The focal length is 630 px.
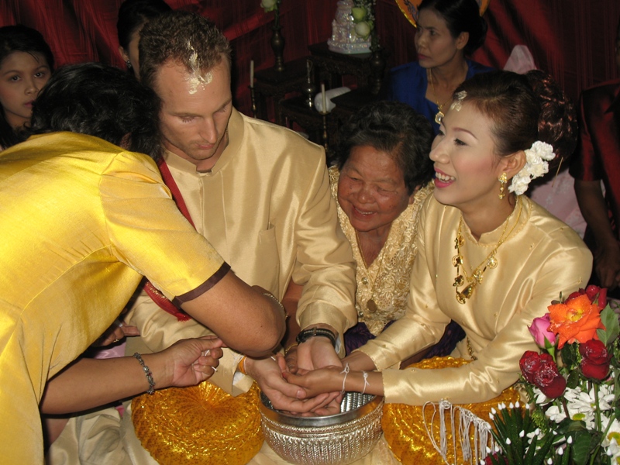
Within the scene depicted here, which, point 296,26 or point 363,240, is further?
point 296,26

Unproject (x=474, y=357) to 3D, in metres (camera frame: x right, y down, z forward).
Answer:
(0.63, 0.48, 2.39)

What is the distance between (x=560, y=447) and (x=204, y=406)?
1365 millimetres

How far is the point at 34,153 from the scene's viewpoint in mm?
1548

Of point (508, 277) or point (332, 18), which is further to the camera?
point (332, 18)

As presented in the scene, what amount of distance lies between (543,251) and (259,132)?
1.18m

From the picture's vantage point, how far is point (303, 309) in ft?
8.36

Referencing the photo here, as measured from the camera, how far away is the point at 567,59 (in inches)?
156

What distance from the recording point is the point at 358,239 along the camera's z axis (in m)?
2.80

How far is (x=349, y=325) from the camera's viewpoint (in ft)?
8.41

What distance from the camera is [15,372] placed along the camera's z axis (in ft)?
4.67

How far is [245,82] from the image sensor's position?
592 centimetres

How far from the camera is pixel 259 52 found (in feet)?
19.2

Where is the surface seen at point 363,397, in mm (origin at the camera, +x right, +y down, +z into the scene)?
(192, 595, 2277)

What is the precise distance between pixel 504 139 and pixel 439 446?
1.02 m

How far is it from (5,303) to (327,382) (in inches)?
44.4

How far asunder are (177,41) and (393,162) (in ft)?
3.17

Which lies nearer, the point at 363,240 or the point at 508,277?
the point at 508,277

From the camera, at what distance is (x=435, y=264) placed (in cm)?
246

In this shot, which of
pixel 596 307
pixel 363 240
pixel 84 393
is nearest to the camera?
pixel 596 307

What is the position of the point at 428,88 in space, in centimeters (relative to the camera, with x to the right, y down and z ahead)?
(82, -100, 439)

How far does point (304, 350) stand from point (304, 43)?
4199 mm

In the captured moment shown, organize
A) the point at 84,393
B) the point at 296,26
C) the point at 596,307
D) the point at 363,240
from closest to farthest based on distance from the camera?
the point at 596,307, the point at 84,393, the point at 363,240, the point at 296,26
